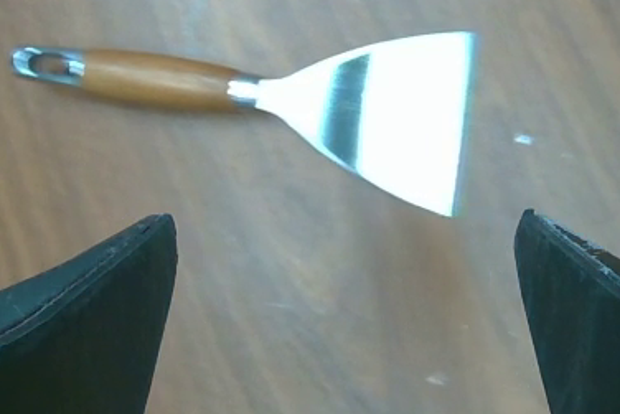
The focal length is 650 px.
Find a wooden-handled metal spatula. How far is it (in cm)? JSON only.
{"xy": [381, 108], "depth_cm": 31.5}
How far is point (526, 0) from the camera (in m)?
0.314
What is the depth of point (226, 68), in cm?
31.6
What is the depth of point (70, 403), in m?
0.093
